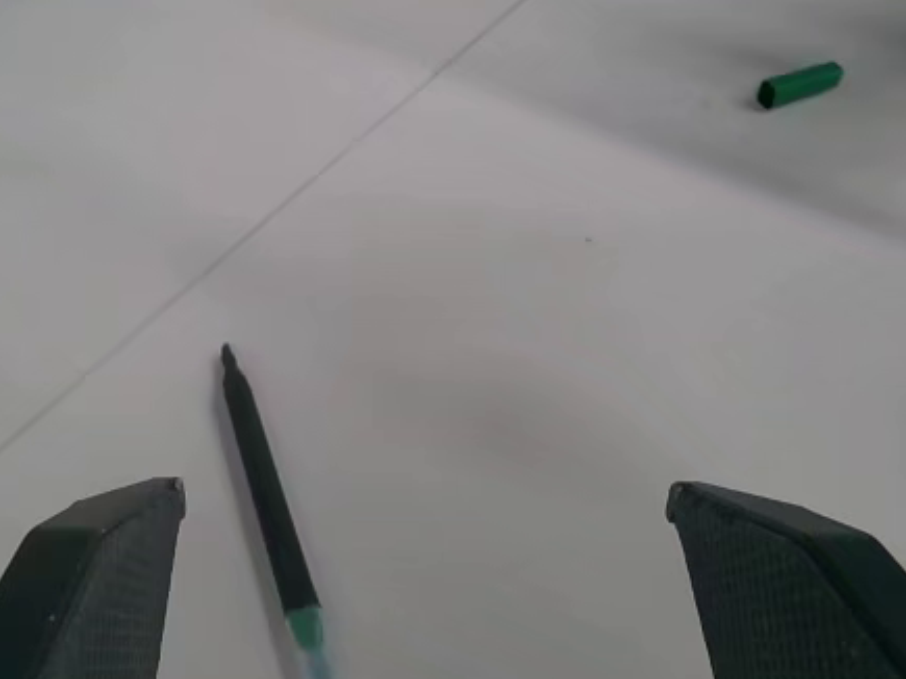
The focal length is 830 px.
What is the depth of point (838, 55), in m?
0.33
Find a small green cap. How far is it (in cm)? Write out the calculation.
Location: (798, 86)
Edge pixels: (756, 98), (842, 71)
Span in the image = √((842 − 756)² + (98 − 71)²) = 90 px
Physical span ≈ 3.4 cm
Distance = focal length × physical span ÷ span in the image = 830 × 3.4 ÷ 90 = 31.4 cm
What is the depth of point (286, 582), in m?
0.22
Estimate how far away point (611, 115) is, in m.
0.32
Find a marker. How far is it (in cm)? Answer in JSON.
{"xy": [303, 613], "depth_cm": 21.4}
